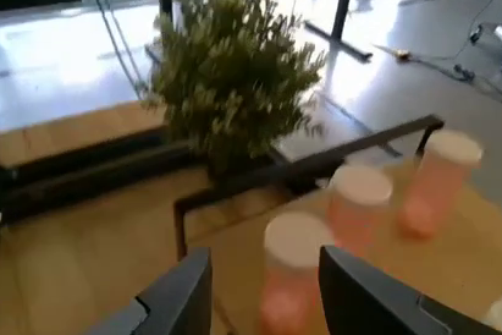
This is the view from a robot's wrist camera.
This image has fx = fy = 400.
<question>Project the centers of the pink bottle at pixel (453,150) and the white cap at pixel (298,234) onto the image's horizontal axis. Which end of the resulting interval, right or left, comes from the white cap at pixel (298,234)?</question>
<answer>Left</answer>
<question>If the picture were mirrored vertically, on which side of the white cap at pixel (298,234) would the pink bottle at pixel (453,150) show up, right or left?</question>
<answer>Right</answer>
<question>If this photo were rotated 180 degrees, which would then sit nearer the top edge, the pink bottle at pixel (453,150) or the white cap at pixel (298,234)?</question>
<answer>The white cap</answer>
